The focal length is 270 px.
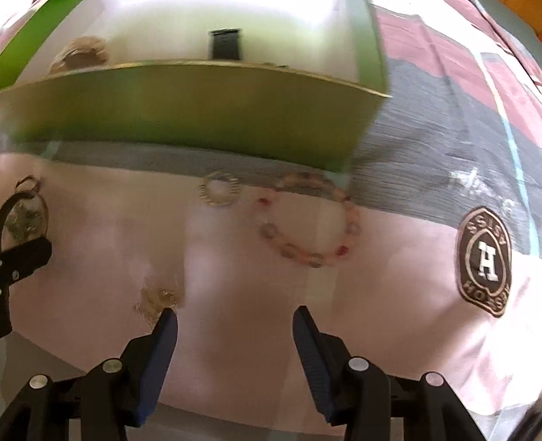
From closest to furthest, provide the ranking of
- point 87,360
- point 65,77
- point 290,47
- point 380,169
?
point 65,77 → point 87,360 → point 380,169 → point 290,47

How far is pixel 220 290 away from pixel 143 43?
0.228 m

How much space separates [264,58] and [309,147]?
0.102 meters

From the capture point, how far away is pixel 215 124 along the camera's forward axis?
0.134 metres

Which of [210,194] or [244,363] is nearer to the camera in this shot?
[244,363]

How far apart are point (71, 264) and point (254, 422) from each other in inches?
5.75

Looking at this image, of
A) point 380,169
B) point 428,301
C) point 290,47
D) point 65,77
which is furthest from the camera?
point 290,47

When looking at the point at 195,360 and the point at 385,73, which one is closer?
the point at 385,73

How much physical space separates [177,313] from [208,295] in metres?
0.020

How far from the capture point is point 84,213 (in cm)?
14.4

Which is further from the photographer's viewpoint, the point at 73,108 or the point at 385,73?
the point at 73,108

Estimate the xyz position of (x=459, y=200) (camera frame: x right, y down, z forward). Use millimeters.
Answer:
(141, -18, 164)

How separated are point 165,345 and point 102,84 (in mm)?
122

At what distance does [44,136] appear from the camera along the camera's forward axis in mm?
152

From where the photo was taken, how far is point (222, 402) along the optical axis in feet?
0.391

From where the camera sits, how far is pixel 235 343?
13.0 cm

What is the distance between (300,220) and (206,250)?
5.5cm

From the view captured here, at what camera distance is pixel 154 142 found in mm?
158

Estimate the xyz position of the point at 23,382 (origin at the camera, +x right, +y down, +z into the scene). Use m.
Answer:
(-0.175, 0.113, 0.103)

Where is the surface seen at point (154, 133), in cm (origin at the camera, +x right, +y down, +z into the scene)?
(-6.9, -5.4, 14.8)

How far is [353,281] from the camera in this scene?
144 millimetres

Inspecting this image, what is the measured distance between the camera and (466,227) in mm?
159

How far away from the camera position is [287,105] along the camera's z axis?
0.365ft
